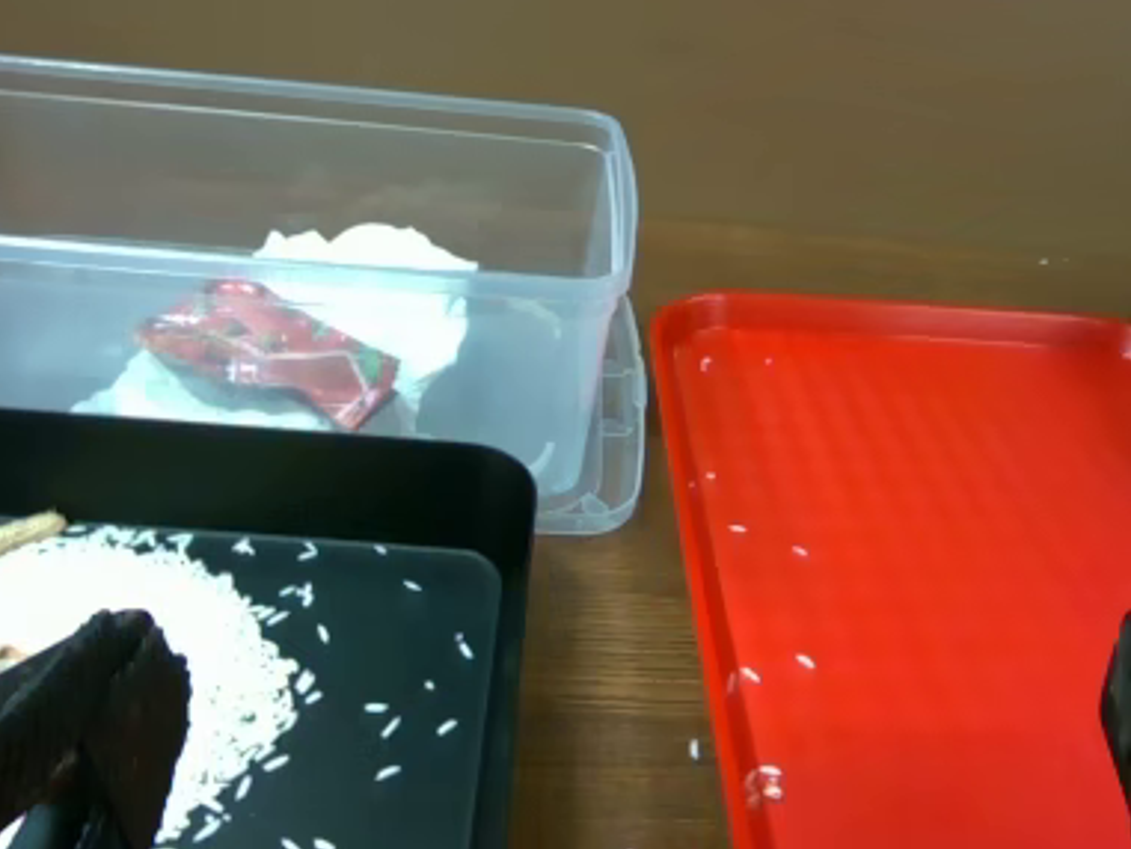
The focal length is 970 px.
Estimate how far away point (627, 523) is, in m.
0.368
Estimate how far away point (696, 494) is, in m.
0.383
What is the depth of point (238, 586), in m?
0.315
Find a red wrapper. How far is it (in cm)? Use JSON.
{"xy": [233, 336], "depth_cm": 31.9}
